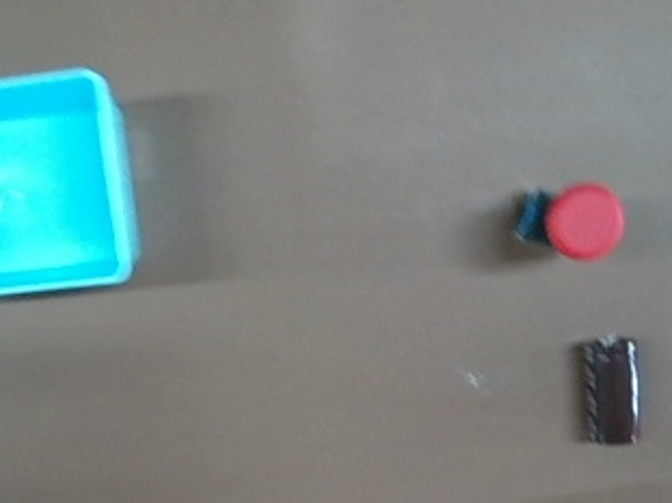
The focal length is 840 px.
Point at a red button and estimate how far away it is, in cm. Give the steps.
Pixel: (586, 223)
Edges: (547, 222), (623, 222)
Span in the image = 623 - 547 = 76 px
Physical span ≈ 3.9 cm
Distance from the camera = focal length · physical span / span in the image = 840 · 3.9 / 76 = 43.1 cm
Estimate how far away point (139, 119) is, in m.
0.496
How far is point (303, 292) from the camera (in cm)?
51.1
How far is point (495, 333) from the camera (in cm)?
51.2
